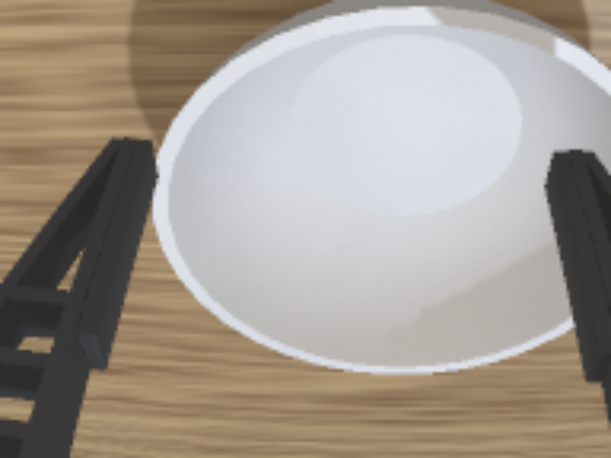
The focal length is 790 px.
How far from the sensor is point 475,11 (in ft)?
0.346

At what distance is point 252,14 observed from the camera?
144 mm

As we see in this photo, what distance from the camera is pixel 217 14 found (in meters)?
0.144

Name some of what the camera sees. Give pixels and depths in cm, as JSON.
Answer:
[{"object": "bowl", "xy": [393, 179], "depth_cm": 16.7}]

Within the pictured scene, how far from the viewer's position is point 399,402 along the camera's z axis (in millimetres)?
240

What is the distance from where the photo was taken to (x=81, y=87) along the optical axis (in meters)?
0.159
